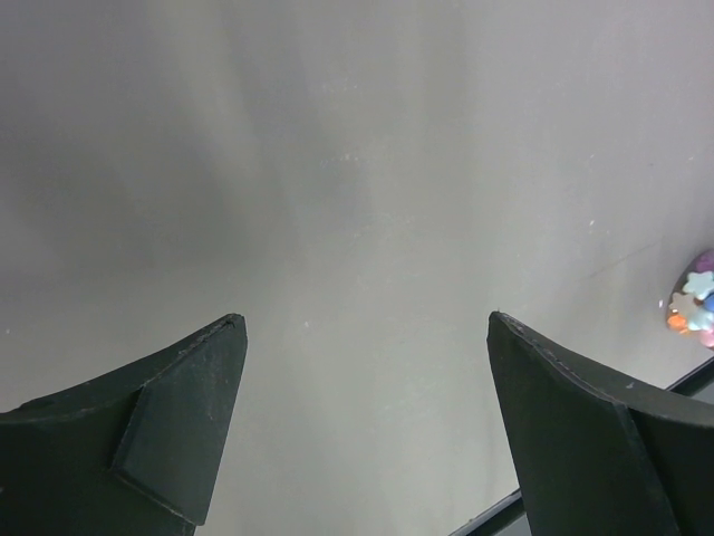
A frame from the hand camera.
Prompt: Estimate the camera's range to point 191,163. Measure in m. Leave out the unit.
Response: 0.162

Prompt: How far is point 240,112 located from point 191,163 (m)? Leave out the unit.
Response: 0.027

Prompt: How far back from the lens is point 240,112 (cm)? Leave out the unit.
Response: 16.3

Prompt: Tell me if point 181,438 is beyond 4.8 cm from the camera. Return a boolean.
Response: True

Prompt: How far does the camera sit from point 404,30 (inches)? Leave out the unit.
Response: 7.1

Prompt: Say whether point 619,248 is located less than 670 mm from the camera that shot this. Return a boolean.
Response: True

